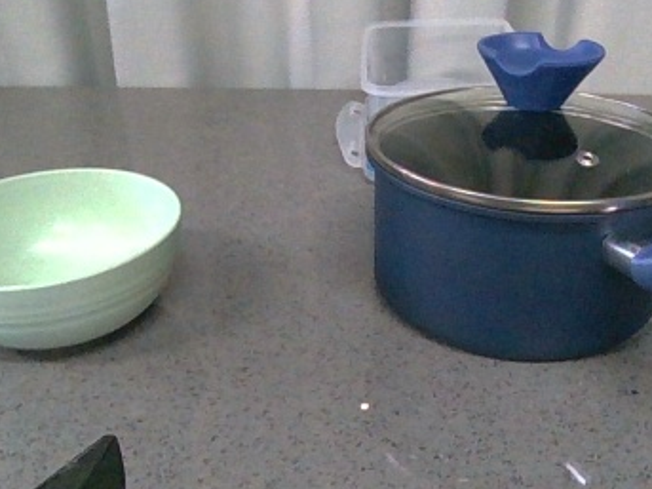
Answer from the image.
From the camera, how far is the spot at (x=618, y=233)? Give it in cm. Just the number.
33.3

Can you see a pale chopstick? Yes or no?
No

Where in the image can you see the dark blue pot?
(x=519, y=269)

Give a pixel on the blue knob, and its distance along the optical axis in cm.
(x=538, y=67), 38.2cm

